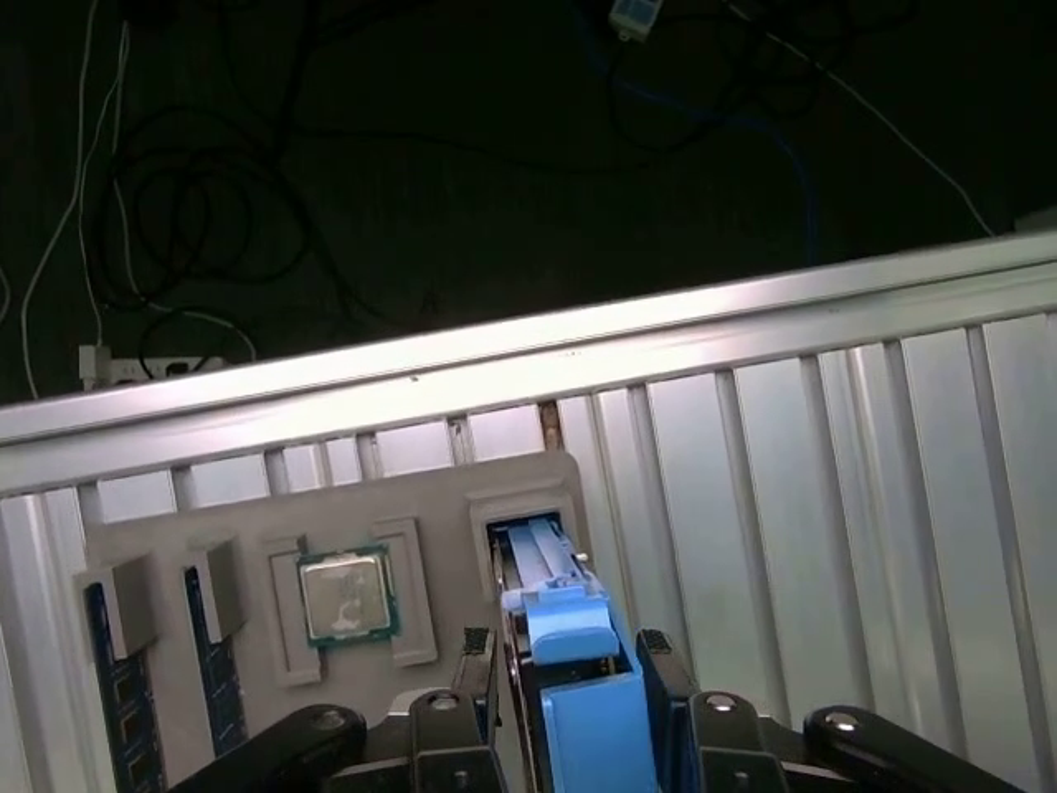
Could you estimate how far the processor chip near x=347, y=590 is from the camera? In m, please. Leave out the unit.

0.261

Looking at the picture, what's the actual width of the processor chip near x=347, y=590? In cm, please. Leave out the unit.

3.4

